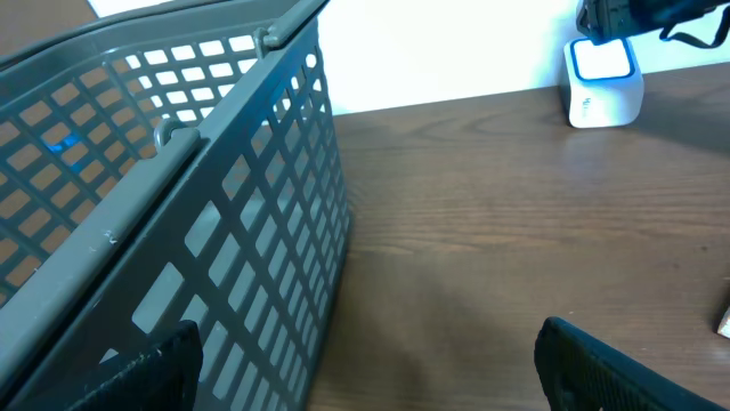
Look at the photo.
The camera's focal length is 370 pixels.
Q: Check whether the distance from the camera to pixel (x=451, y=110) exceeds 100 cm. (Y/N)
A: N
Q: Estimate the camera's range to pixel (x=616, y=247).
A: 38.4 cm
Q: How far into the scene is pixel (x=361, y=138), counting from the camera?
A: 62.6 cm
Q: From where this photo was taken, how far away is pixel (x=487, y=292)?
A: 37.4 cm
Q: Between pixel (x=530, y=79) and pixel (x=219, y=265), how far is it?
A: 61.2 cm
